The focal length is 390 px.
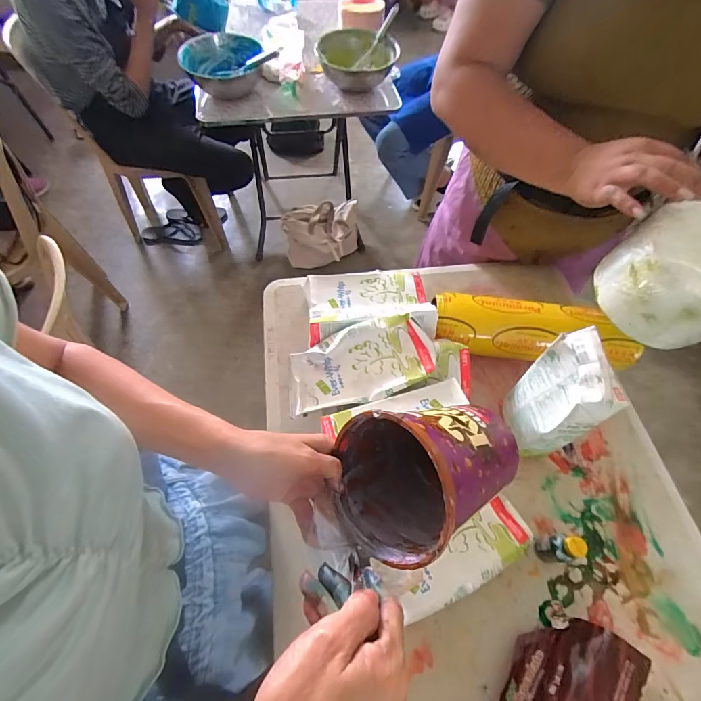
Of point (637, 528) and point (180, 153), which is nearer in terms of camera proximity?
point (637, 528)

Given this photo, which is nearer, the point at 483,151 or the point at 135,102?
the point at 483,151

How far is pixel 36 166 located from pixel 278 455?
2085 millimetres

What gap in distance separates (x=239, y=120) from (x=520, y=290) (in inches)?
34.90

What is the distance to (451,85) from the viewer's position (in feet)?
1.808

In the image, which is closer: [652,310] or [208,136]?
[652,310]

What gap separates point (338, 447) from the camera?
1.091ft

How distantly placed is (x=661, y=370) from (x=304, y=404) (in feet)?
4.613

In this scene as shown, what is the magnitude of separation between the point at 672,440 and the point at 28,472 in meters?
1.757

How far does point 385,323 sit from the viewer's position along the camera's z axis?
0.558 metres

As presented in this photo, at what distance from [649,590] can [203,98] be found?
1.401m

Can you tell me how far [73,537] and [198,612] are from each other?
16.7 centimetres

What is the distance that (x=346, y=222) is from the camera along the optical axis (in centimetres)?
157.5

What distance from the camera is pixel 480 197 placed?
70.5cm

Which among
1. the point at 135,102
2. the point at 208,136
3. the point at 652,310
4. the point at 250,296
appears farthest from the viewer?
the point at 250,296

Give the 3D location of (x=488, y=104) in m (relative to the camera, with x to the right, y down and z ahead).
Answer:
(0.191, -0.341, 0.536)

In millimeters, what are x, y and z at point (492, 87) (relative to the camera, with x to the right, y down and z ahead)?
(192, -354, 521)

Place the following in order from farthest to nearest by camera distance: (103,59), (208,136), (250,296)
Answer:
(250,296)
(208,136)
(103,59)

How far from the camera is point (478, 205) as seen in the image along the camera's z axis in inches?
28.12

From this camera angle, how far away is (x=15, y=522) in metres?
0.194

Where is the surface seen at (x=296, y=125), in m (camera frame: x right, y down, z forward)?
(-0.201, -0.830, 1.427)

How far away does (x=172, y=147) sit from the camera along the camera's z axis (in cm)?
135.5

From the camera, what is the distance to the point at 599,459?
585 mm
